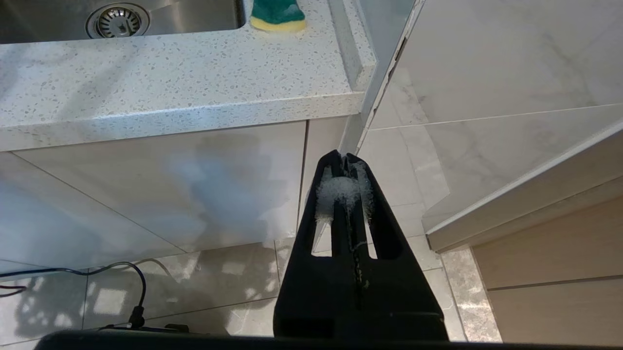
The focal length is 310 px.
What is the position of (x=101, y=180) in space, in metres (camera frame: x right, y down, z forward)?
(-0.282, 0.006, 0.413)

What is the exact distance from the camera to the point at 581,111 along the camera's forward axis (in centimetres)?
37.2

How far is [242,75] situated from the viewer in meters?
0.30

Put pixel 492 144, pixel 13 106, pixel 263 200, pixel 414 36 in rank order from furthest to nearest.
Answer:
1. pixel 263 200
2. pixel 492 144
3. pixel 13 106
4. pixel 414 36

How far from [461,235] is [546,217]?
212mm

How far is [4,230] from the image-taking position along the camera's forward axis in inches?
20.50

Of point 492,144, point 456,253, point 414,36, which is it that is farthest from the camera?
point 456,253

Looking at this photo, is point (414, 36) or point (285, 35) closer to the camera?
point (414, 36)

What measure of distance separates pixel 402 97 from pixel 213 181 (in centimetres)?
30.6

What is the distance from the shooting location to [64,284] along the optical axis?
0.89 m

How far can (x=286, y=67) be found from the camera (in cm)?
30.7

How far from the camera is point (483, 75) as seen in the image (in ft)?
0.92

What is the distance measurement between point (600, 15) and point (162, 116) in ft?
1.19

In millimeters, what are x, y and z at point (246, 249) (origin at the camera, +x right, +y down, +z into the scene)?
(-209, 228, 974)

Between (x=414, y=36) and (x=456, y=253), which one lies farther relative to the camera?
(x=456, y=253)

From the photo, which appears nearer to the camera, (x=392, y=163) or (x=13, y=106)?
(x=13, y=106)

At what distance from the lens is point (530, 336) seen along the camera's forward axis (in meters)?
0.87

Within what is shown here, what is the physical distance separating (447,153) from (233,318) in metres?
0.79

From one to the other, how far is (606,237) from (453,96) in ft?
1.86

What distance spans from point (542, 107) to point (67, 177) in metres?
0.57

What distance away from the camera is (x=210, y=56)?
309 millimetres

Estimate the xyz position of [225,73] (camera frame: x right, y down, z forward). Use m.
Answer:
(-0.085, -0.099, 0.302)

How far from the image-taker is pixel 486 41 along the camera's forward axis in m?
0.24
